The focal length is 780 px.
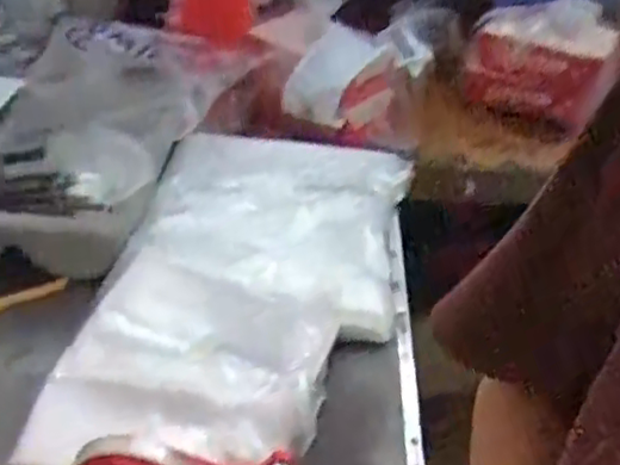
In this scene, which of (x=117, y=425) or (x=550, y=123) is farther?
(x=550, y=123)

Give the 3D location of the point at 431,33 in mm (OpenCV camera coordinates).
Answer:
(168, -276, 1076)

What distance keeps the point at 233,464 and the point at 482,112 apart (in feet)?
2.19

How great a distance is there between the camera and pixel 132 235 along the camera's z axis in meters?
0.79

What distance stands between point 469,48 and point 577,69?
0.15 m

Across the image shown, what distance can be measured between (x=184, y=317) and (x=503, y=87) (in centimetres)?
59.2

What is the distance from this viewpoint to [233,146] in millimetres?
923

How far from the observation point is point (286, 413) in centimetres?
62.6

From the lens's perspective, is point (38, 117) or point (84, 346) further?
point (38, 117)

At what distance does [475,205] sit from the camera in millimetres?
1038

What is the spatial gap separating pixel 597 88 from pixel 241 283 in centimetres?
61.2

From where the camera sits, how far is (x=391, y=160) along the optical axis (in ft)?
3.03

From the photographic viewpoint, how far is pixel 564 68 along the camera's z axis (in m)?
1.06

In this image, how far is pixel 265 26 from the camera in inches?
37.63

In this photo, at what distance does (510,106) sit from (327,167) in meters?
0.31

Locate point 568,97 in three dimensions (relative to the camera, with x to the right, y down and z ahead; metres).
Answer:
(0.356, -0.187, 1.066)

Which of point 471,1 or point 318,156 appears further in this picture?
point 471,1

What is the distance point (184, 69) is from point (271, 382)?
0.39 meters

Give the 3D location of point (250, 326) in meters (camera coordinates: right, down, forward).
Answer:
(-0.054, 0.086, 0.720)

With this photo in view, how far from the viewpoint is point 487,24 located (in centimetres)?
105.6

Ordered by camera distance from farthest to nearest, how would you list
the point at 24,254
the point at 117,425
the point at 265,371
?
the point at 24,254
the point at 265,371
the point at 117,425

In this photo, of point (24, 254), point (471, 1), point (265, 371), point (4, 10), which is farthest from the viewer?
point (471, 1)

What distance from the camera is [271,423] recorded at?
619mm
